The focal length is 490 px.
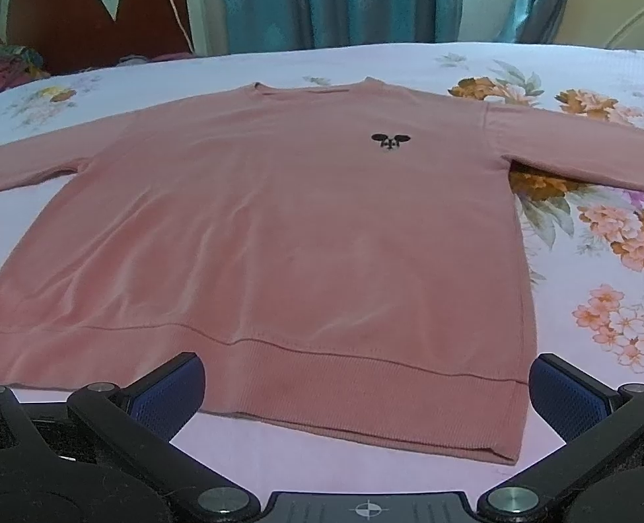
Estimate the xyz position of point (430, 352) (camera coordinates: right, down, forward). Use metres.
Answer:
(0.071, 0.061, 0.317)

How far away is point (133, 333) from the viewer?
34.9 cm

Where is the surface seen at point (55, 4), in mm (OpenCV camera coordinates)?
(-1166, -1065, 1675)

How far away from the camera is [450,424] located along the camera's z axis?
27.3 centimetres

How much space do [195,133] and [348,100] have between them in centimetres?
21.7

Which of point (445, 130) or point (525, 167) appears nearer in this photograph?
point (525, 167)

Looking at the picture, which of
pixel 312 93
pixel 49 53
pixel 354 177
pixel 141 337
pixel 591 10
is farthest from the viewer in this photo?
pixel 49 53

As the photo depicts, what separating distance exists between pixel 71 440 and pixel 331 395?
227 millimetres

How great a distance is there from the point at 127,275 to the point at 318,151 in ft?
0.857

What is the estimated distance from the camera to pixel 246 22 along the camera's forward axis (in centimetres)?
161.3

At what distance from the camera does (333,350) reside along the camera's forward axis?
32.6cm

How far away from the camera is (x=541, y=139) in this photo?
54.4 centimetres

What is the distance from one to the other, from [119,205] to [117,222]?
0.032m

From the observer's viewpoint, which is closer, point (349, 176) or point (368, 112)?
point (349, 176)

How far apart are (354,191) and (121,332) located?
257mm

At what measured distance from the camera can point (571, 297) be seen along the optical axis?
349 millimetres

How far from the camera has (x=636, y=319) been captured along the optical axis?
12.67 inches

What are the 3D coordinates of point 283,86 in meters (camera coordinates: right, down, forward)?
(-0.064, -0.274, 0.745)

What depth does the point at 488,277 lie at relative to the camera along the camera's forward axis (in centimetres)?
36.9

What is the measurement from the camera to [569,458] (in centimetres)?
6.5

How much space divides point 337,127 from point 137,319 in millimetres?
360

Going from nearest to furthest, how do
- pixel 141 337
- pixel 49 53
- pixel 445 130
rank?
pixel 141 337
pixel 445 130
pixel 49 53

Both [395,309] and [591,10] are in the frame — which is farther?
[591,10]
